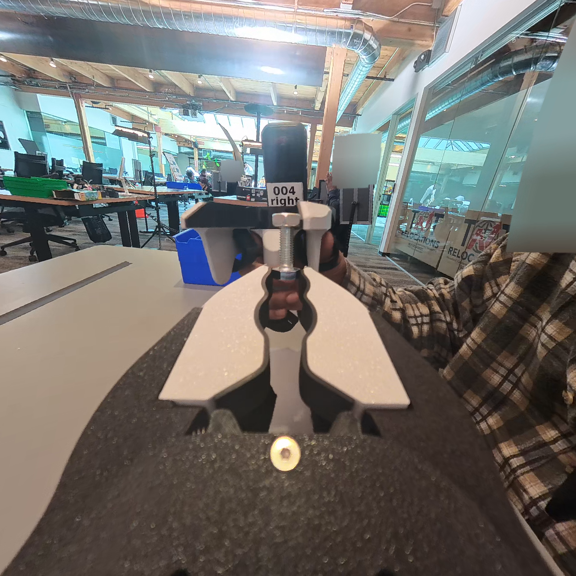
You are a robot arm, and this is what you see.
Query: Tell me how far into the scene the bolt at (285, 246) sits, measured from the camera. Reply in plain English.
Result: From the lens, the bolt at (285, 246) is about 13.0 centimetres away.
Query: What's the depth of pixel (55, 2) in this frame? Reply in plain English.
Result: Measured from the camera, pixel (55, 2) is 283.6 centimetres away.
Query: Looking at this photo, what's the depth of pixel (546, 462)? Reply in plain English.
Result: Seen from the camera, pixel (546, 462) lies at a depth of 21.8 centimetres.
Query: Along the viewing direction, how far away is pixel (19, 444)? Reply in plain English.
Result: Judging by eye, pixel (19, 444) is 19.5 centimetres from the camera.
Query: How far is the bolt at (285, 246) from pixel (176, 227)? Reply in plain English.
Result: In the real scene, the bolt at (285, 246) and pixel (176, 227) are separated by 468.4 centimetres, point to point.
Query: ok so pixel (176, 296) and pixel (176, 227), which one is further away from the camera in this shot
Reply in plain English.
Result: Checking pixel (176, 296) against pixel (176, 227), the farther from the camera turns out to be pixel (176, 227).
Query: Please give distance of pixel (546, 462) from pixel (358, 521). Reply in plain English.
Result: The distance from pixel (546, 462) to pixel (358, 521) is 30.7 centimetres.
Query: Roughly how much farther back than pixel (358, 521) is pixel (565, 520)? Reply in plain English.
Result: From the viewpoint, pixel (565, 520) is farther than pixel (358, 521) by approximately 14.6 centimetres.
